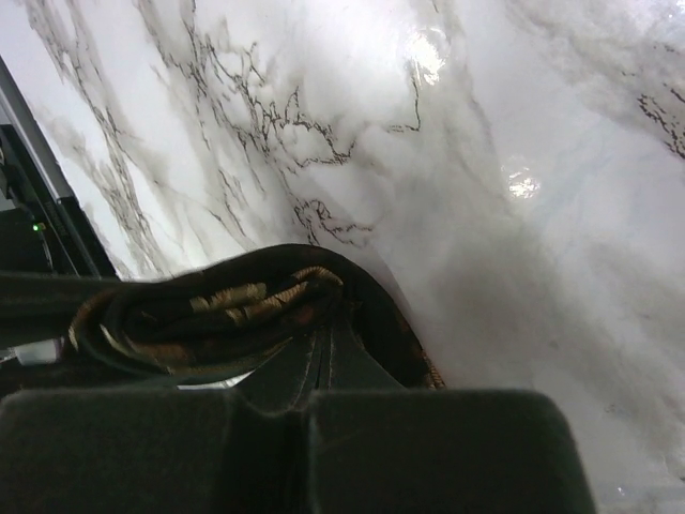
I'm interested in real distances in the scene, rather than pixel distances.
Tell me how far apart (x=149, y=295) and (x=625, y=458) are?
125 mm

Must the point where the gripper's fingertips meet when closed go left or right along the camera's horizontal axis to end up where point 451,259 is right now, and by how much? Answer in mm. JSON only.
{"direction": "right", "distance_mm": 37}

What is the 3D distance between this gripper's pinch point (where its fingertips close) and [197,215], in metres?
0.094

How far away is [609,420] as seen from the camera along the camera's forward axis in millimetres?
106

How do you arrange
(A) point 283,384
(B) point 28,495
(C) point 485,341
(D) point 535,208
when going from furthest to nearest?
(C) point 485,341
(D) point 535,208
(A) point 283,384
(B) point 28,495

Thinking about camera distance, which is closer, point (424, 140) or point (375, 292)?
point (424, 140)

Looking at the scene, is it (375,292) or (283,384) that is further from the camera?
(375,292)

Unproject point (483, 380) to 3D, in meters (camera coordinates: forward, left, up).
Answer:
(0.127, -0.042, -0.037)

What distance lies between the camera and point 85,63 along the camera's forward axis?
9.11 inches

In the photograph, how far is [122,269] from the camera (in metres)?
0.287

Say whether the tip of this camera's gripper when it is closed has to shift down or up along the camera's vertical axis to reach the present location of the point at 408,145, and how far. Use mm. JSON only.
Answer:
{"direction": "up", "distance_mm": 52}

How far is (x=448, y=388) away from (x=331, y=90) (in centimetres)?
10.2

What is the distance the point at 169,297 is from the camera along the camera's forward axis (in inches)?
4.01

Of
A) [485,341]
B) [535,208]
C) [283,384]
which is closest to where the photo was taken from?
[283,384]

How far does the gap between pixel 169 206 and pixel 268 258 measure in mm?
116

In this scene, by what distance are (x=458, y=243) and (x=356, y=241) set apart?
0.121ft

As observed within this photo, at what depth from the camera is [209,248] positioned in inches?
8.08

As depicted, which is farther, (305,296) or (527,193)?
(305,296)

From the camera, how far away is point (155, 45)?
183 millimetres

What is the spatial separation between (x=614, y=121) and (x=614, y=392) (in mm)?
65

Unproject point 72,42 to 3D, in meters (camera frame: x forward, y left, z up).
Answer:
(0.233, 0.154, 0.122)

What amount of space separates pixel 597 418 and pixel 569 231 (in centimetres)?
5.0

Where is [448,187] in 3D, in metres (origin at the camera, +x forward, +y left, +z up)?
(0.115, -0.028, 0.019)

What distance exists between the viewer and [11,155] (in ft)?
1.120

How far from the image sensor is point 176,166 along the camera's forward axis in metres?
0.202

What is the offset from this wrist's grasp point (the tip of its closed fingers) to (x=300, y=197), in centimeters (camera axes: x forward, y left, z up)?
(0.4, 1.0, 4.2)

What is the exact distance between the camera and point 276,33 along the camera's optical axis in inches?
5.40
